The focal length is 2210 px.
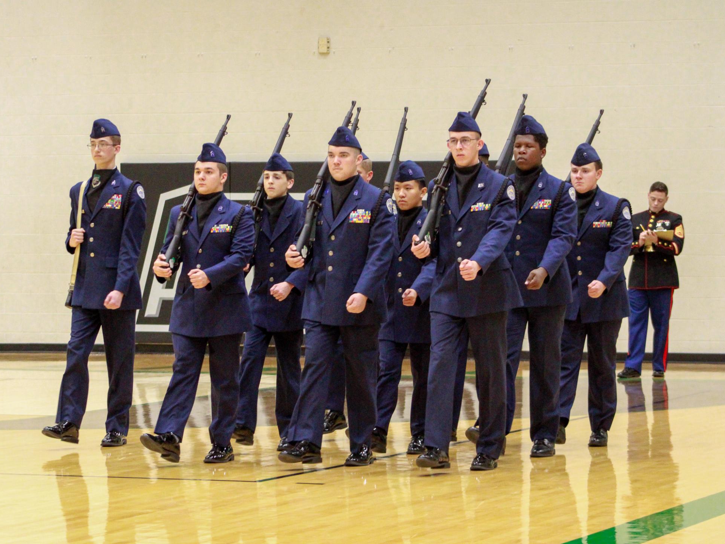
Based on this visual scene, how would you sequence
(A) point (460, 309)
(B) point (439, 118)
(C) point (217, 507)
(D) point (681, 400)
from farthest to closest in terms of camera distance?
1. (B) point (439, 118)
2. (D) point (681, 400)
3. (A) point (460, 309)
4. (C) point (217, 507)

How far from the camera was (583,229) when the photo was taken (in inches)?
563

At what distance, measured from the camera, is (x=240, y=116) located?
27.4 m

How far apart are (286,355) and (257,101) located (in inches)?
535

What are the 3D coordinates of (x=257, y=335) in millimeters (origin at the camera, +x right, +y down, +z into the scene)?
(-654, 396, 13806)

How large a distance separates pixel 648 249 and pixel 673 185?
9.10 feet

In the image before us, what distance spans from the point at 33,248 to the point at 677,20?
865 cm

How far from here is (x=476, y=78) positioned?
2626cm

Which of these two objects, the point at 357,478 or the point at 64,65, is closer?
the point at 357,478

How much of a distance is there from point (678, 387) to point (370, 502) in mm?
10812

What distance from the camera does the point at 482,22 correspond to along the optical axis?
2615cm

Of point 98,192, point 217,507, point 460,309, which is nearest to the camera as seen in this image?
point 217,507

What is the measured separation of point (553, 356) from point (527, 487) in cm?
226

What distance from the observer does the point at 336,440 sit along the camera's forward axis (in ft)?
47.3

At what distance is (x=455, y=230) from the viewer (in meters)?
12.2

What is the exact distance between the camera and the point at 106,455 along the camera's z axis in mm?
12994

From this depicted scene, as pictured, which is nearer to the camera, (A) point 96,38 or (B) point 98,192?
(B) point 98,192

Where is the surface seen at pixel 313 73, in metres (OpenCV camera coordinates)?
(-0.60, -2.43, 27.02)

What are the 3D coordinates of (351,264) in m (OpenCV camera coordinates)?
(-0.06, -0.04, 12.28)

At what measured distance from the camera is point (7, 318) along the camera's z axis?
28.2 m

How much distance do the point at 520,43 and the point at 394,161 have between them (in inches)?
389

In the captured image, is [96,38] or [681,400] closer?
[681,400]

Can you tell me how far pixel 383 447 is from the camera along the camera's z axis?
520 inches
